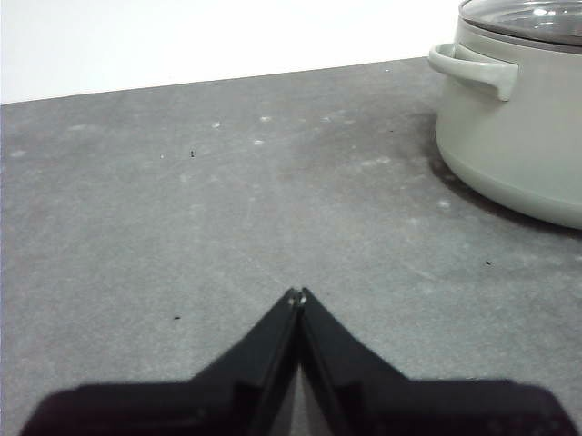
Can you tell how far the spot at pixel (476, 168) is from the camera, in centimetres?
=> It's roughly 32.5 centimetres from the lens.
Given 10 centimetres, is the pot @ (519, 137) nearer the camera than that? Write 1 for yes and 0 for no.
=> 0
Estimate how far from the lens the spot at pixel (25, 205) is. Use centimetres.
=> I'd say 39.2 centimetres.
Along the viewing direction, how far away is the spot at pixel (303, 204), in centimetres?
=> Maybe 36.8 centimetres.
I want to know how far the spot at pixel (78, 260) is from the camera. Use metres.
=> It's about 0.321 metres away.
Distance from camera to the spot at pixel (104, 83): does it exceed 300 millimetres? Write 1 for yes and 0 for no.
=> 1
